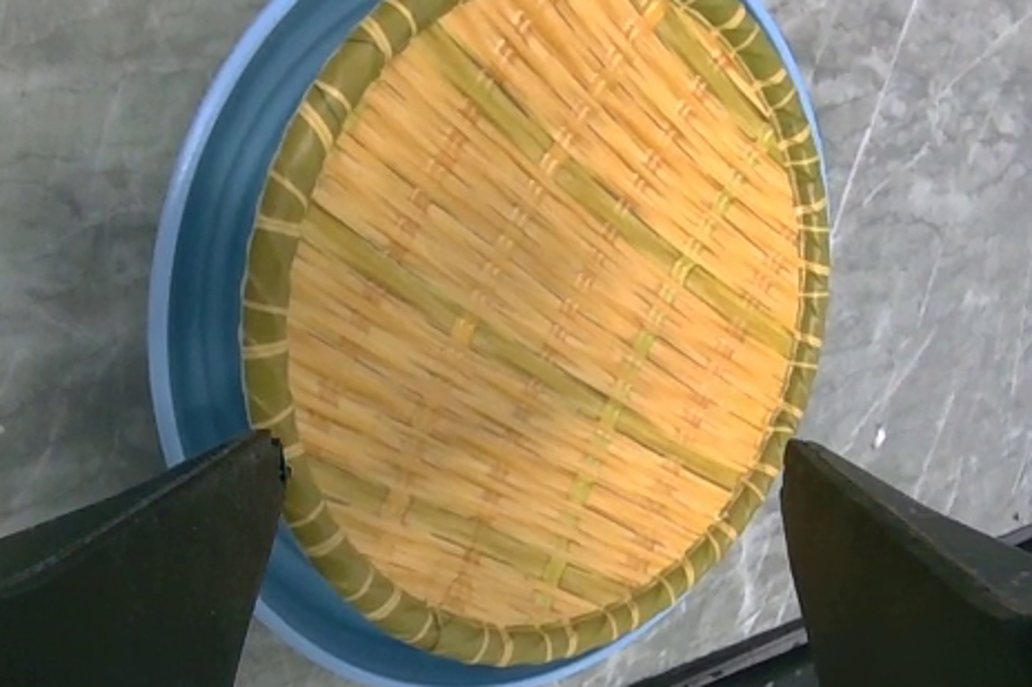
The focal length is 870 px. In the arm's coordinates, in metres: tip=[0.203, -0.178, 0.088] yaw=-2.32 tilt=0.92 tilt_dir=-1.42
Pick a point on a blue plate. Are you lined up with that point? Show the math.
Blue plate: pixel (214, 196)
Spot straight below the gripper: (385, 394)
Gap right in the picture ≈ -0.035 m
Gap up in the picture ≈ 0.044 m
Picture right, in the arm's axes = (cos(yaw), sin(yaw)) = (cos(-2.32), sin(-2.32)) = (-0.681, -0.732)
Picture up, in the arm's axes = (-sin(yaw), cos(yaw)) = (0.732, -0.681)
Move = gap right × picture right + gap up × picture up = -0.035 × (-0.681, -0.732) + 0.044 × (0.732, -0.681) = (0.056, -0.004) m
New position = tip + move = (0.203, -0.178) + (0.056, -0.004) = (0.259, -0.182) m
Length of the move = √(0.056² + (-0.004)²) = 0.056 m
Lined up (within 0.02 m)? 0.056 ≥ 0.02, so no
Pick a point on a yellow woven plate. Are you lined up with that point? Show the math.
Yellow woven plate: pixel (539, 259)
Spot straight below the gripper: (385, 394)
Gap right in the picture ≈ 0.046 m
Gap up in the picture ≈ 0.027 m
Picture right, in the arm's axes = (cos(yaw), sin(yaw)) = (cos(-2.32), sin(-2.32)) = (-0.681, -0.732)
Picture up, in the arm's axes = (-sin(yaw), cos(yaw)) = (0.732, -0.681)
Move = gap right × picture right + gap up × picture up = 0.046 × (-0.681, -0.732) + 0.027 × (0.732, -0.681) = (-0.012, -0.052) m
New position = tip + move = (0.203, -0.178) + (-0.012, -0.052) = (0.191, -0.230) m
Length of the move = √((-0.012)² + (-0.052)²) = 0.053 m
Lined up (within 0.02 m)? 0.053 ≥ 0.02, so no
